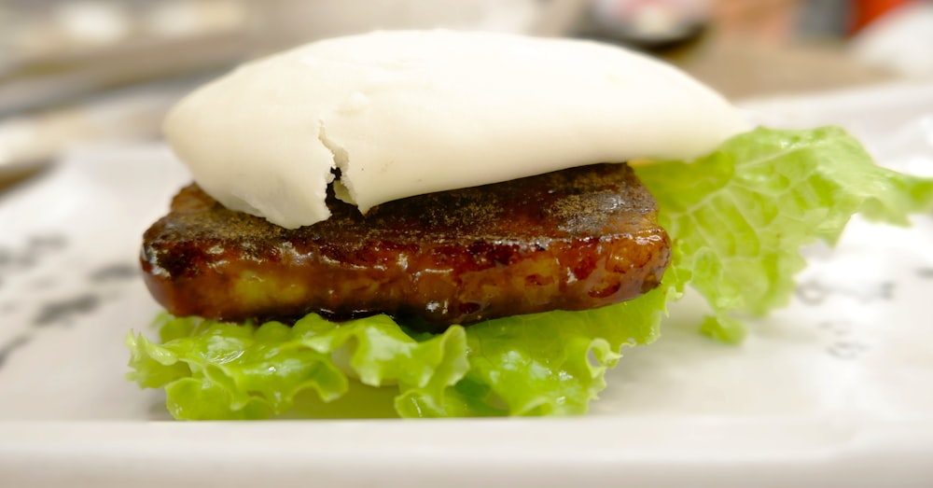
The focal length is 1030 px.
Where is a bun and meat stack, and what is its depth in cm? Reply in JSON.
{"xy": [426, 180], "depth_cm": 16.4}
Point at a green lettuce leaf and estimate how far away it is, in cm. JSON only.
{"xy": [388, 361], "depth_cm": 15.6}
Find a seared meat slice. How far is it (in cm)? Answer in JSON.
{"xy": [417, 254], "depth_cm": 16.4}
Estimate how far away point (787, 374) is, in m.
0.171
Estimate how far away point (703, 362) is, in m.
0.175
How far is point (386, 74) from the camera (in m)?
0.169
